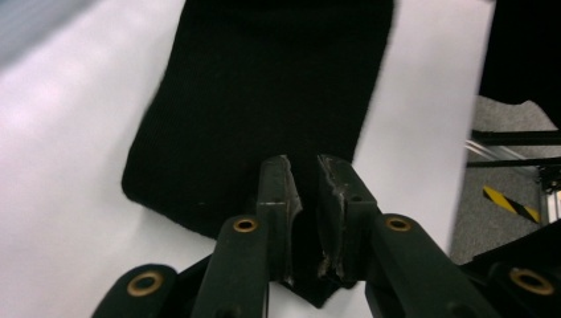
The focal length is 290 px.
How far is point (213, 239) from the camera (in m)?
0.10
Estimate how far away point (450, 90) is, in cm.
18.9
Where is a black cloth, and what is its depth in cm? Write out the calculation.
Pixel: (265, 100)
Endpoints: (148, 110), (353, 153)
Span in the image = √((353 − 148)² + (153 − 110)²) = 209 px
Real span ≈ 9.1 cm
Depth = focal length × real span ÷ span in the image = 290 × 9.1 ÷ 209 = 12.6 cm
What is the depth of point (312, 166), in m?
0.12
